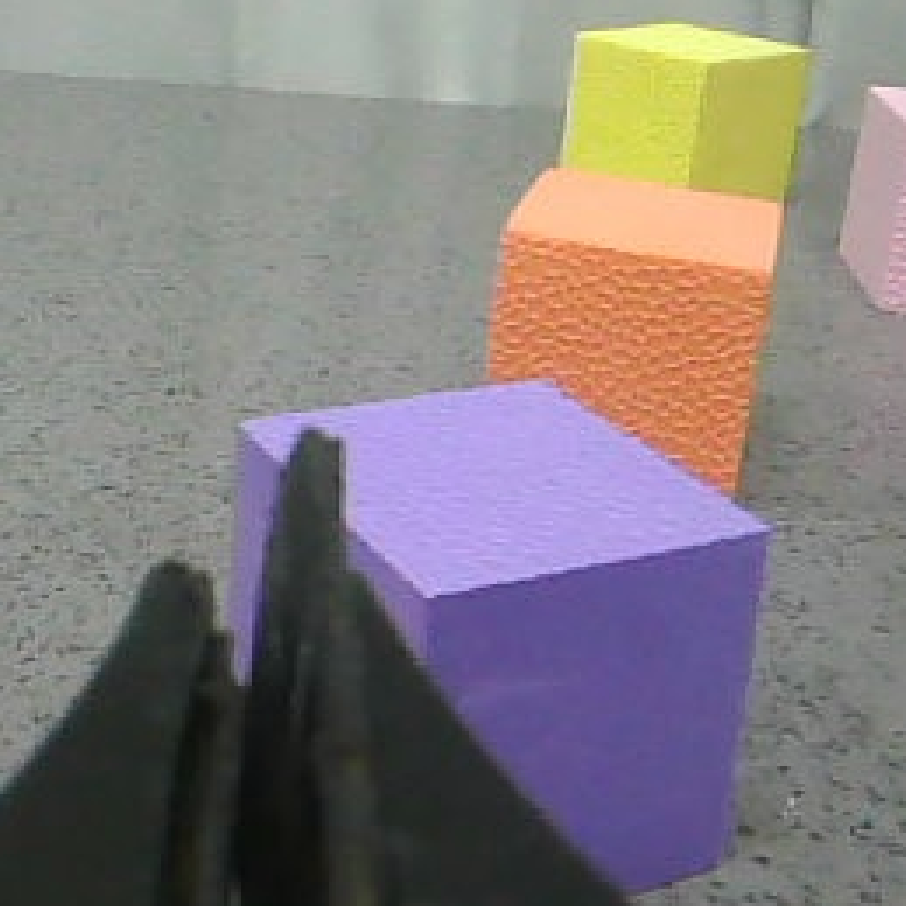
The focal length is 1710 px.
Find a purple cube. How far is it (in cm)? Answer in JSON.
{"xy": [571, 585], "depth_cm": 23.6}
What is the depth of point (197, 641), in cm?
10.8
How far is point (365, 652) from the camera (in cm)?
10.2
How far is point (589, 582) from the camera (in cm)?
23.7
